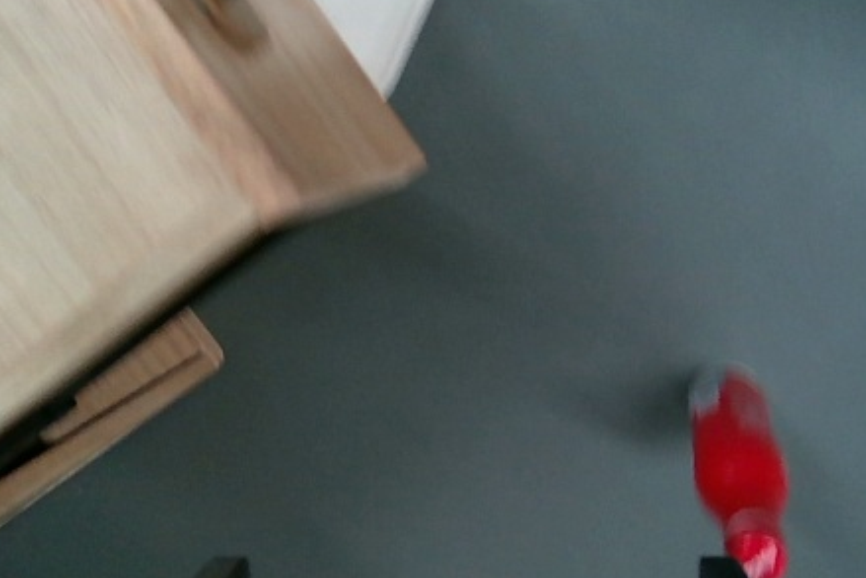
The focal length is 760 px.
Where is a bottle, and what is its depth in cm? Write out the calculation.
Position in the image: (738, 466)
Edge pixels: (698, 495), (785, 469)
Span in the image = sqrt((785 - 698)^2 + (495 - 469)^2) = 91 px
Real span ≈ 5.2 cm
Distance from the camera = focal length * real span / span in the image = 760 * 5.2 / 91 = 43.4 cm
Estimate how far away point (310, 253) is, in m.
0.553
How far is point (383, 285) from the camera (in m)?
0.551
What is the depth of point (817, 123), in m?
0.470
